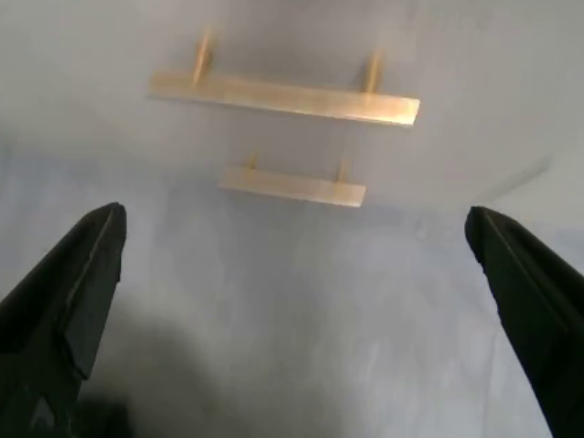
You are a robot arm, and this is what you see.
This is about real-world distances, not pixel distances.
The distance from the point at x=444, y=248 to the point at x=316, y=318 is 201 mm.
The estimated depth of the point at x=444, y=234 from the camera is 634 mm.
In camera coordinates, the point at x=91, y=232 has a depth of 103 mm.
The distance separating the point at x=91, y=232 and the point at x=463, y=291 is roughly 595 mm.
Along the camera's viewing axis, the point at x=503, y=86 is 248 mm out.
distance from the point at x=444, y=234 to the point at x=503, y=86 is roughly 408 mm
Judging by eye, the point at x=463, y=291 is 620 mm from the camera.
